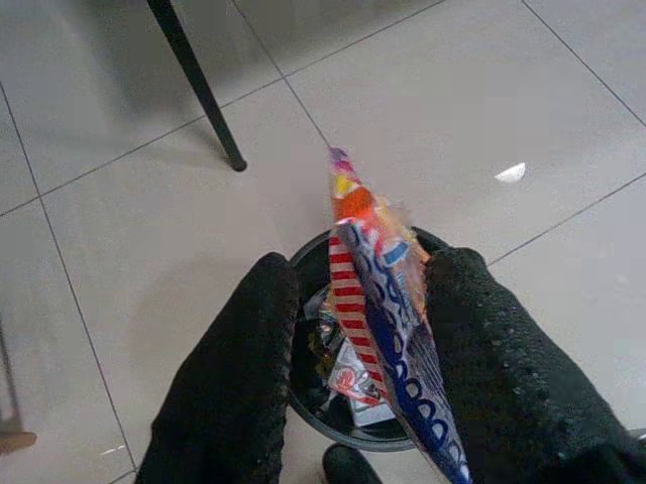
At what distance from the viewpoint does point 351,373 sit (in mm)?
431

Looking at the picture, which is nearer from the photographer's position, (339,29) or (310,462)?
(310,462)

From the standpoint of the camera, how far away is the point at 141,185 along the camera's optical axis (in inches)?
28.79

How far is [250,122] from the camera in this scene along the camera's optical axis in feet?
2.50

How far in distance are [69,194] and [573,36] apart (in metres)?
1.00

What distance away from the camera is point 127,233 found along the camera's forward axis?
0.70m

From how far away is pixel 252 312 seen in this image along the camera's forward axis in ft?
0.24

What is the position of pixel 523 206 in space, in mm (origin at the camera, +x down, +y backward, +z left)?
(-59, -692, -332)

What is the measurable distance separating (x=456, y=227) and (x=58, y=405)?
2.261 ft

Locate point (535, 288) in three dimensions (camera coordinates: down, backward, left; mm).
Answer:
(76, -647, -330)

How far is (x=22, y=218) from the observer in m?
0.72

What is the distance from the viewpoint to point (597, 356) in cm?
60.7

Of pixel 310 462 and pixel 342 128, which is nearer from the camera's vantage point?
pixel 310 462

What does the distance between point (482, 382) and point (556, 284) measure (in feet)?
2.21

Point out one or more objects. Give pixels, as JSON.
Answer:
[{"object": "snack wrapper", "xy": [378, 333]}]

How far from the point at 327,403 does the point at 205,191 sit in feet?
1.46

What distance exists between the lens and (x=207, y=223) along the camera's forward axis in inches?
27.80
